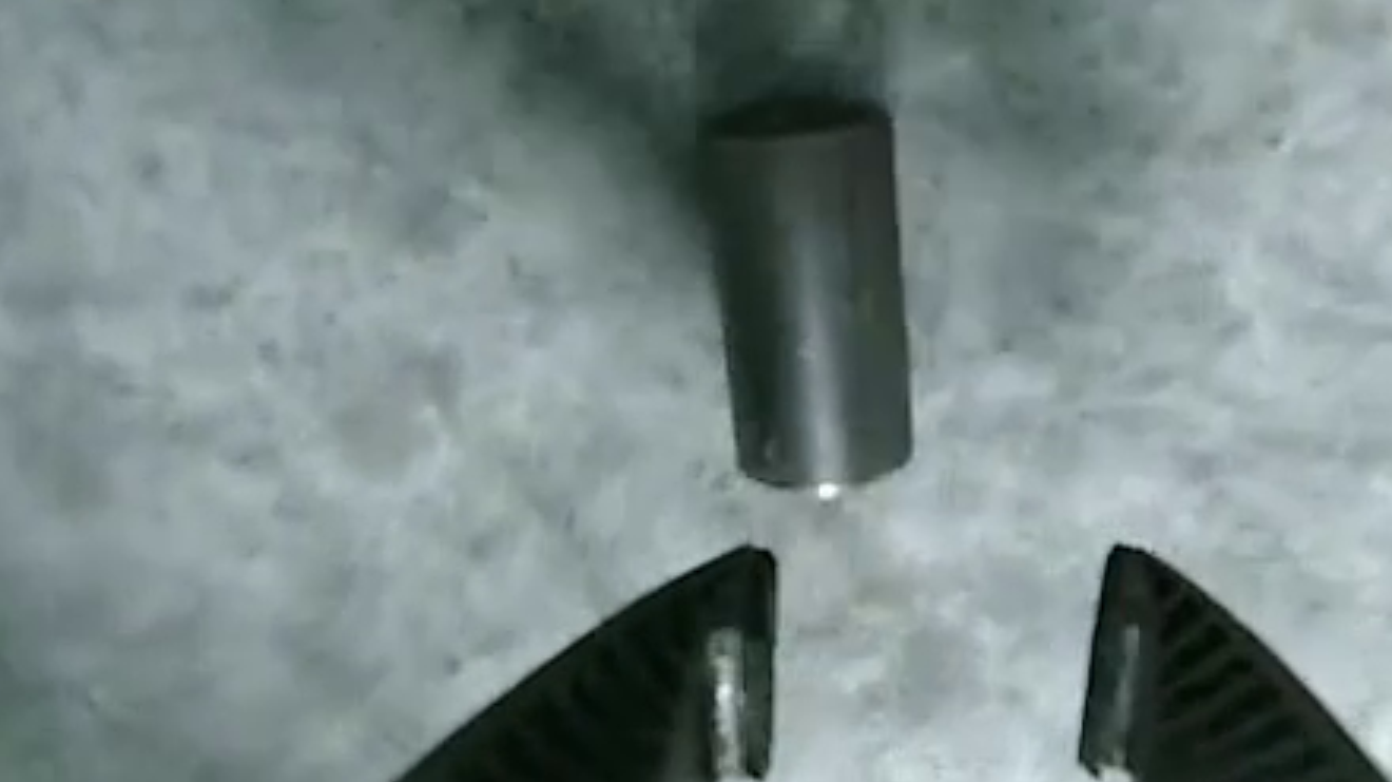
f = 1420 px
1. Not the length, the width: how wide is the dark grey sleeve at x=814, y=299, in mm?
18
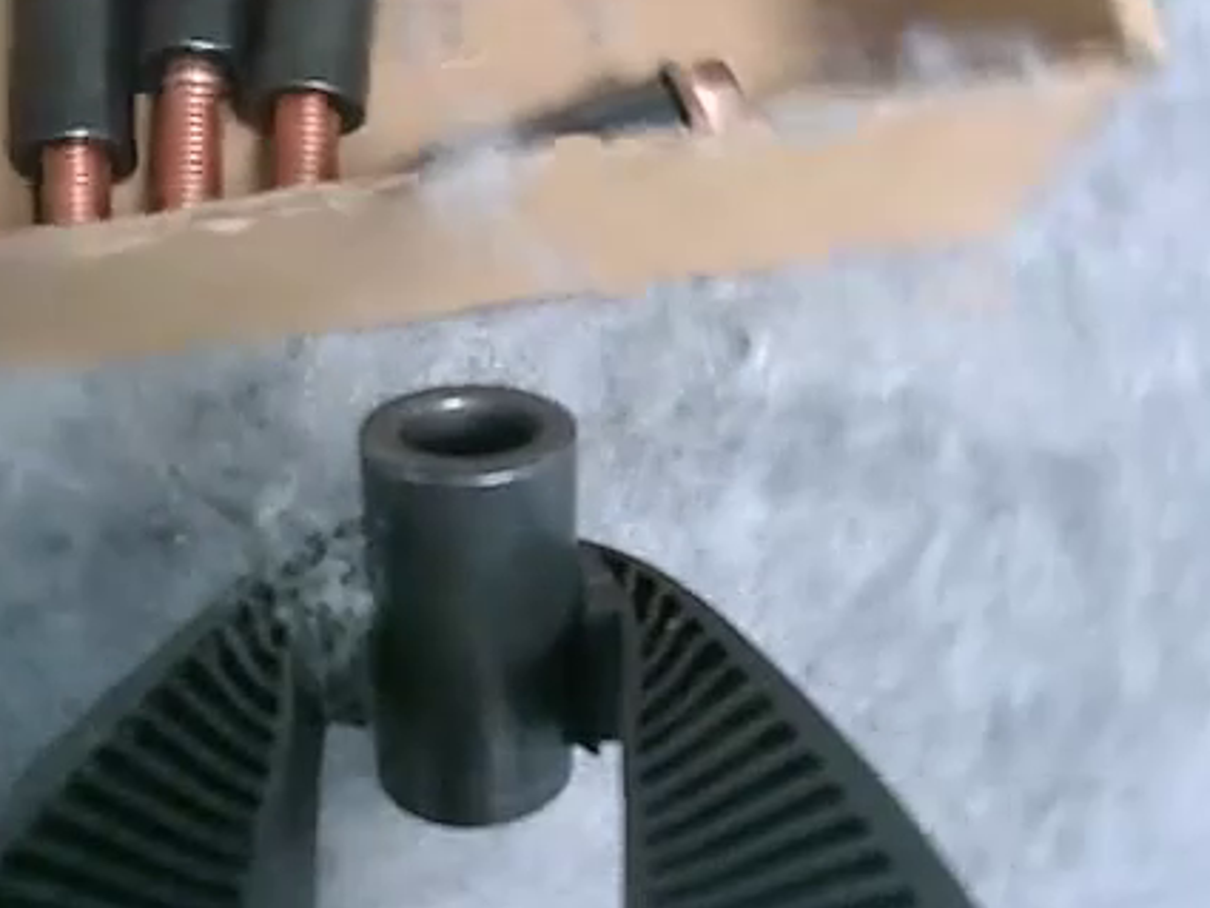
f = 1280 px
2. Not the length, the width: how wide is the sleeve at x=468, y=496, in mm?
19
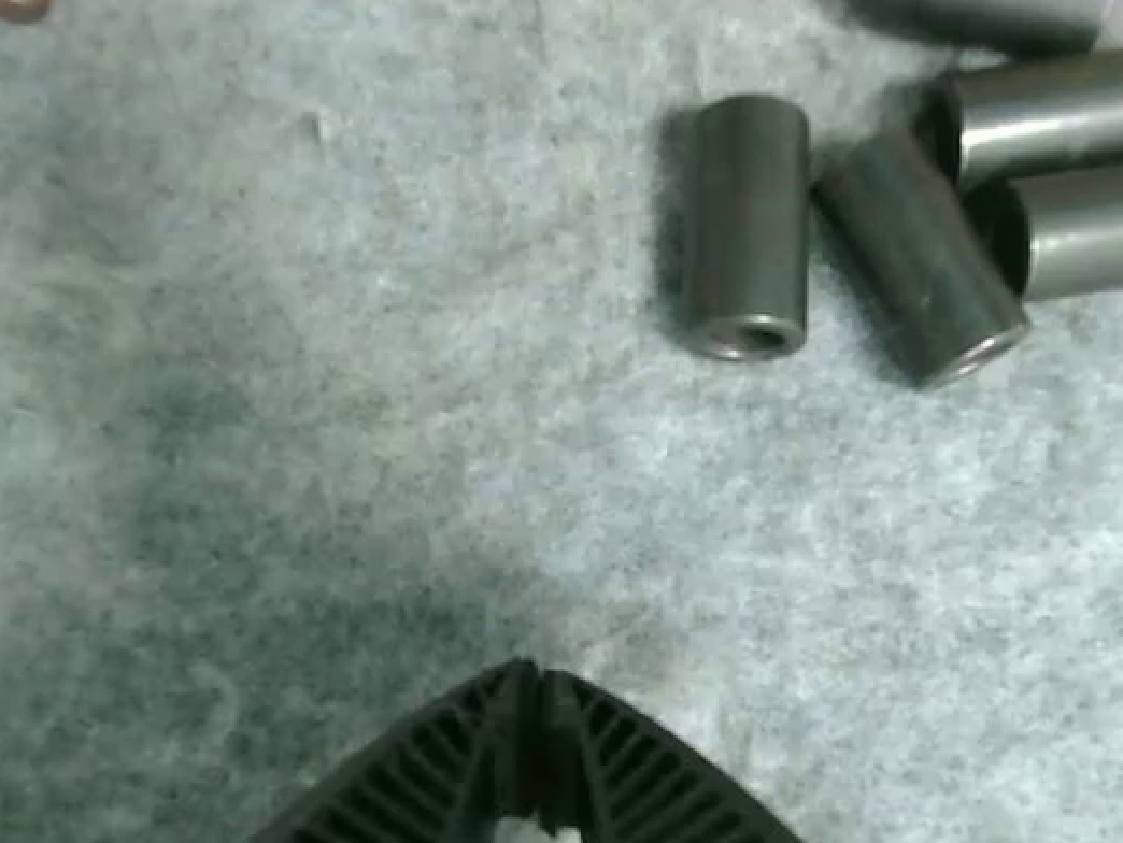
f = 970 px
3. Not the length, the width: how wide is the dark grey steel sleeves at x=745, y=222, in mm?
18
